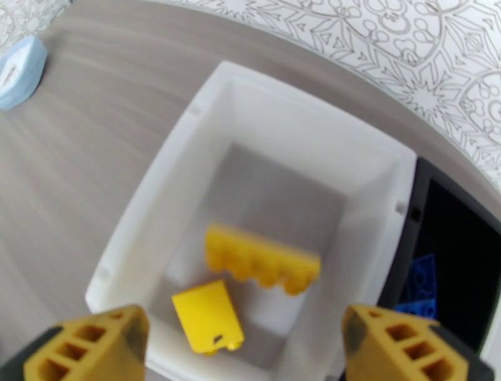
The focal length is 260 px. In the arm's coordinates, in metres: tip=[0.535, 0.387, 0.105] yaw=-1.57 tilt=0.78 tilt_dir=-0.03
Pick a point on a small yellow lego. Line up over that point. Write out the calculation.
Small yellow lego: at (204, 307)
Where the gripper would land: (249, 300)
Offset right in the picture ≈ -0.026 m
Offset up in the picture ≈ -0.001 m
Picture right, in the arm's axes = (cos(yaw), sin(yaw)) = (cos(-1.57), sin(-1.57)) = (0.001, -1.000)
Picture up, in the arm's axes = (-sin(yaw), cos(yaw)) = (1.000, 0.001)
Move = offset right · picture right + offset up · picture up = -0.026 · (0.001, -1.000) + (-0.001) · (1.000, 0.001) = (-0.001, 0.026) m
New position = tip + move = (0.535, 0.387) + (-0.001, 0.026) = (0.534, 0.413) m
Distance to move = √((-0.001)² + 0.026²) = 0.026 m
Lined up before the move (within 0.02 m)? 0.026 ≥ 0.02, so no
